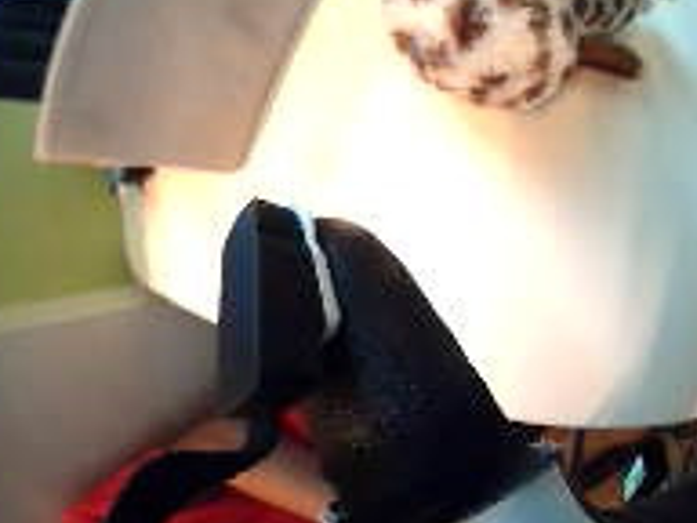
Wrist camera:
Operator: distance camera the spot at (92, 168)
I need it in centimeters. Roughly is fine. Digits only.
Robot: 33
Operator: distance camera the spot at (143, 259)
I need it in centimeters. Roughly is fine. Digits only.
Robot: 38
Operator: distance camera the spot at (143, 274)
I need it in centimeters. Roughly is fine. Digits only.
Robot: 39
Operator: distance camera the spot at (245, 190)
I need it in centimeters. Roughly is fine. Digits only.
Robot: 24
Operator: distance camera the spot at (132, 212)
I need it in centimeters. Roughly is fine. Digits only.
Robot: 38
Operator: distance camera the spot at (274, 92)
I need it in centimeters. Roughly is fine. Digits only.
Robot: 20
